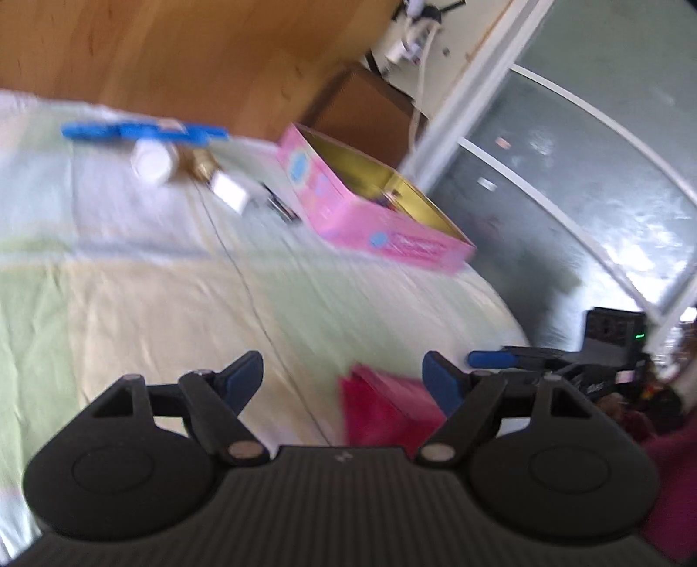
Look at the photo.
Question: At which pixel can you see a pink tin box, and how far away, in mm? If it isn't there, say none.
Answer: 370,218, 376 mm

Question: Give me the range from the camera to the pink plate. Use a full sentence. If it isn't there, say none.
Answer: none

